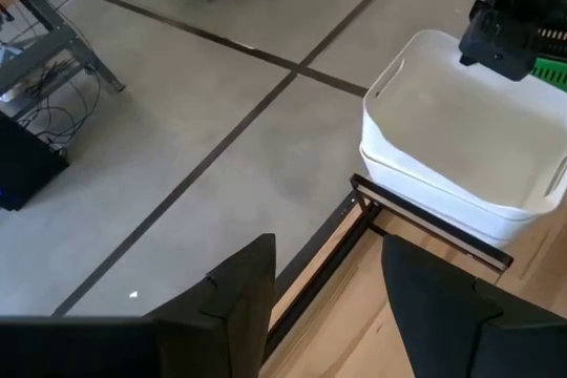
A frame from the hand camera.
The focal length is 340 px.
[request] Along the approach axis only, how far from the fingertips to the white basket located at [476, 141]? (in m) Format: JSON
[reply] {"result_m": 0.32}
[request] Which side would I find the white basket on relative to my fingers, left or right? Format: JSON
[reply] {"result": "right"}
